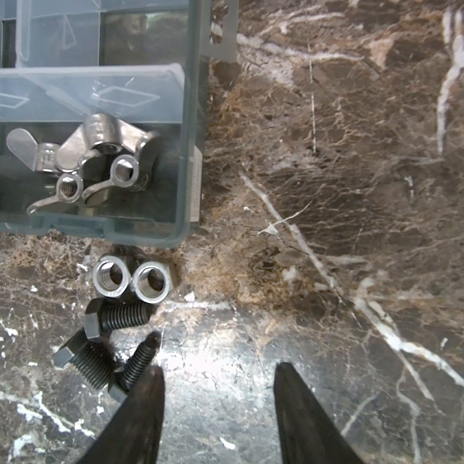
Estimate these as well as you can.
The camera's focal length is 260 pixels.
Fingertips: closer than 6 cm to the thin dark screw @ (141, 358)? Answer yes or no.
No.
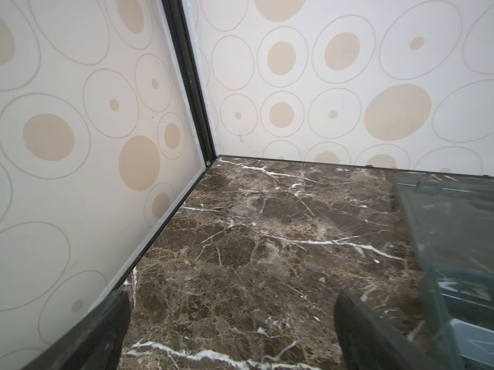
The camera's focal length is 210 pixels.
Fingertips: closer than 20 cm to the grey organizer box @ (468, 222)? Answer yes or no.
No.
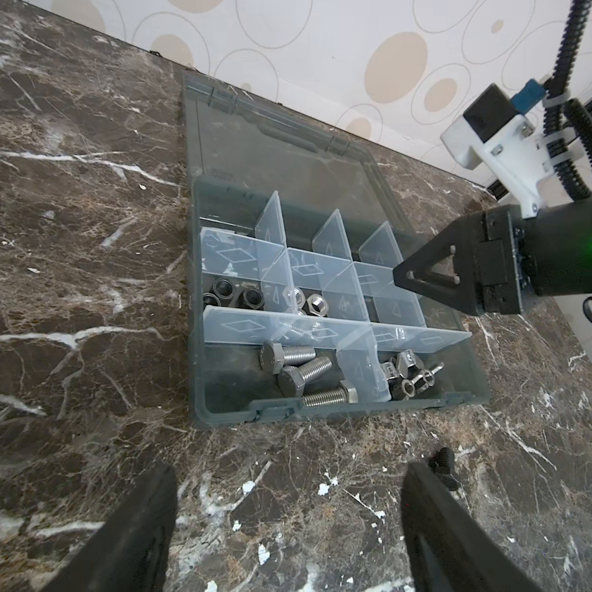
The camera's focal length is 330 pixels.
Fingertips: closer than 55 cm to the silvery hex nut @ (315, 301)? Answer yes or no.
Yes.
